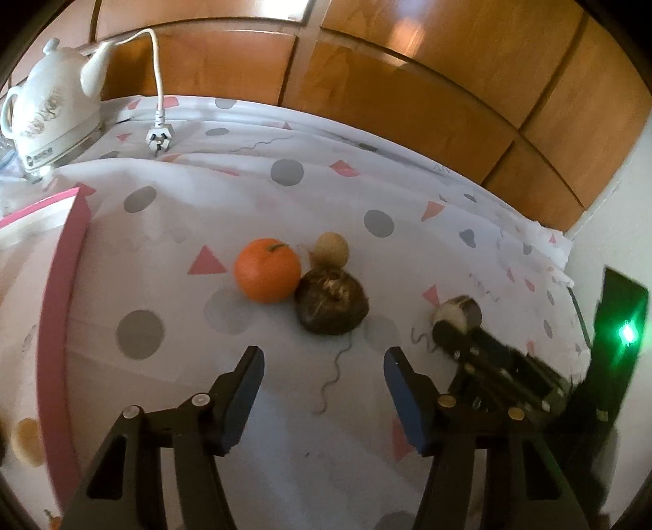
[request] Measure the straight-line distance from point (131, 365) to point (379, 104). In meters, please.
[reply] roughly 0.400 meters
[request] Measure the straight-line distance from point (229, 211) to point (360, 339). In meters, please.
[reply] roughly 0.134 meters
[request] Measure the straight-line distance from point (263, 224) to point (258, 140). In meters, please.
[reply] roughly 0.144 meters
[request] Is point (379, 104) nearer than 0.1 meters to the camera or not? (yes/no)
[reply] No
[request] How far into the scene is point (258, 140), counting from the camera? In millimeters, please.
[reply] Roughly 253 millimeters.
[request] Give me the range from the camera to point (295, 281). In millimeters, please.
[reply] Looks like 141 millimeters.
